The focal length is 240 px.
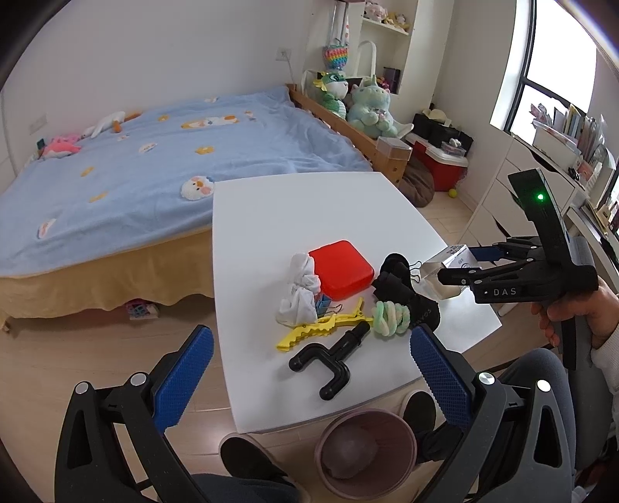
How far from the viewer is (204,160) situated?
23.73 inches

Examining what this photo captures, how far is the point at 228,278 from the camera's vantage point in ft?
0.843

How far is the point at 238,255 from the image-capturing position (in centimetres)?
28.0

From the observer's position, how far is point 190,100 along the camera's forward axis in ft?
3.410

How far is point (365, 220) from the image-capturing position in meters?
0.355

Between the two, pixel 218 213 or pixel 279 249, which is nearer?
pixel 279 249

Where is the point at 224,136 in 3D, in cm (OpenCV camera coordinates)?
(-32.8, -46.6, 75.1)

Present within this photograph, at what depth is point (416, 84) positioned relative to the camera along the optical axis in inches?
46.55

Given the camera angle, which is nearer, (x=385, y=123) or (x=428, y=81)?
(x=385, y=123)

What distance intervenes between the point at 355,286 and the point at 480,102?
1.768m

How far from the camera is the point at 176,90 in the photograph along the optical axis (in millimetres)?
959

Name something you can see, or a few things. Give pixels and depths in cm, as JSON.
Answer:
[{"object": "white counter", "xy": [310, 209], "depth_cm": 35.7}, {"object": "pink trash bin", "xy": [366, 453], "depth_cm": 46.2}]

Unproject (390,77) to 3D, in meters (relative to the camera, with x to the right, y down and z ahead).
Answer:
(0.524, -1.240, 1.173)

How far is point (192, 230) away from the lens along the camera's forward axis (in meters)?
0.450

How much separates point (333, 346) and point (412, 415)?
1.821 feet

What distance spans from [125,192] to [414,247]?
637mm

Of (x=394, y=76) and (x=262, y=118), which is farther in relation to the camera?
(x=394, y=76)

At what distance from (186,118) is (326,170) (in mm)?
929
